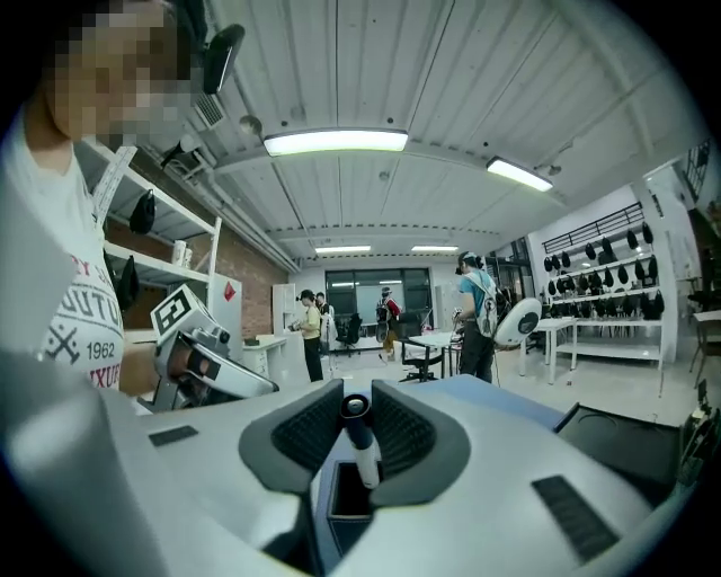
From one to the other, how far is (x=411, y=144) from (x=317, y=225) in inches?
85.27

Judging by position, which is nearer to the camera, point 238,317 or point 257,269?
point 238,317

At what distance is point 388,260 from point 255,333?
3471mm

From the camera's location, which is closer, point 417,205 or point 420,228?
point 417,205

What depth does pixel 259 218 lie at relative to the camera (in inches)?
100.52

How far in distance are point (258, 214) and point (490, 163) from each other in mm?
3323

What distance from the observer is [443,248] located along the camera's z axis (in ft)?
12.205

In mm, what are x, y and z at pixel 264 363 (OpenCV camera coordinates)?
(-1305, 979, 2029)

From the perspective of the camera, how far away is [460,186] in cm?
213.9

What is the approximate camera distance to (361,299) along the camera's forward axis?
4.241 m

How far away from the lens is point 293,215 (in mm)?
2686

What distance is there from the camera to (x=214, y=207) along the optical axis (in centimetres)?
151.6

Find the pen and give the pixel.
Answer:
[361,444]

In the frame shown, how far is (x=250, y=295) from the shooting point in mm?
2682

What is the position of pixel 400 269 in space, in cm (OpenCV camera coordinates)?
(106.4, -56.8, 442.8)

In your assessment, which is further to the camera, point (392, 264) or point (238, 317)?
point (392, 264)

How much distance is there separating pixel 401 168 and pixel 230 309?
2530mm

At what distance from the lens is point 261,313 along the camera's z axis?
3.045 m
